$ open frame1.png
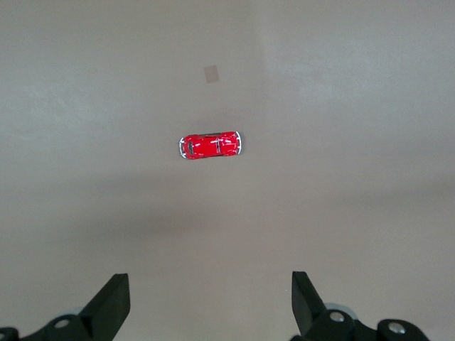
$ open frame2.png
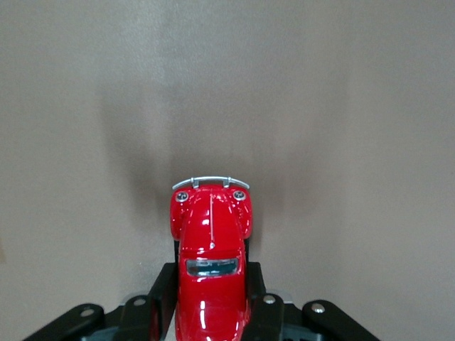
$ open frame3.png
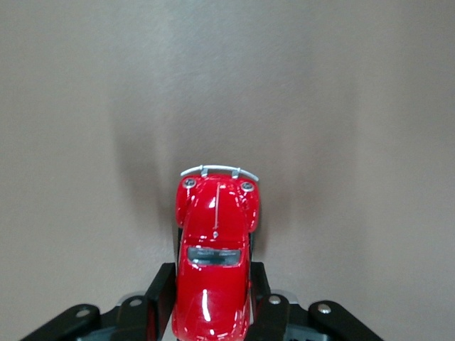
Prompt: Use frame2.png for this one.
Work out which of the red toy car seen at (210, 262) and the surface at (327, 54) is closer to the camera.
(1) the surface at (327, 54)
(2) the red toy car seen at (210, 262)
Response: 2

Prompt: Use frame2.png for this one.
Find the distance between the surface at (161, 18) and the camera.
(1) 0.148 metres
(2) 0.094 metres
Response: 1

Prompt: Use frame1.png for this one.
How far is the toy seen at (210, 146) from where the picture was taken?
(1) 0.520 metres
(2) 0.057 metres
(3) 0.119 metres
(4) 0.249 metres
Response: 1

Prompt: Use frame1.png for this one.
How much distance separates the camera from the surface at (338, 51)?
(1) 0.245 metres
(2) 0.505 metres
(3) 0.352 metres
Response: 2

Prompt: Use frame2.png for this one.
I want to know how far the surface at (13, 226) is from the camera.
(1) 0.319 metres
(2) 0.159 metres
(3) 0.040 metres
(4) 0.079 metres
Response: 2

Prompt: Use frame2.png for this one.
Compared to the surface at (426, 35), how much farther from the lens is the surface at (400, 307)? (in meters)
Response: 0.027 metres.

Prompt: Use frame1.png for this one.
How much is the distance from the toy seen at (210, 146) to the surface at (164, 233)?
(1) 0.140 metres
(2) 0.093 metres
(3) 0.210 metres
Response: 3

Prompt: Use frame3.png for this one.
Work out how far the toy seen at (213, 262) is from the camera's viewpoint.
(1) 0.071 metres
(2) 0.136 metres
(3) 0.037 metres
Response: 2

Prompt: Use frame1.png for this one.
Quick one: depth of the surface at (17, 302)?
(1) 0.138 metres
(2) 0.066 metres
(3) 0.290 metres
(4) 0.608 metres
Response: 4

